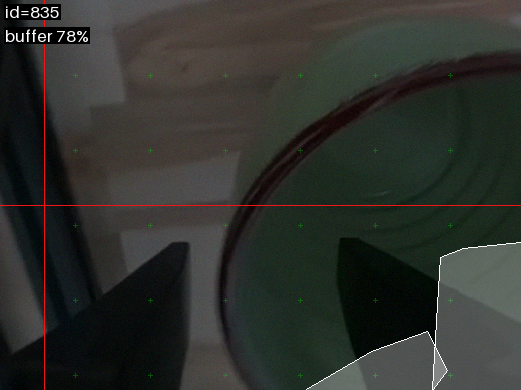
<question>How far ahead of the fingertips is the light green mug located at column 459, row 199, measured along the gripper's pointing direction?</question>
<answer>roughly 3 cm</answer>
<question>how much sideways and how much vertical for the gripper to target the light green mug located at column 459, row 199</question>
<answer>6 cm to the right, 0 cm up</answer>
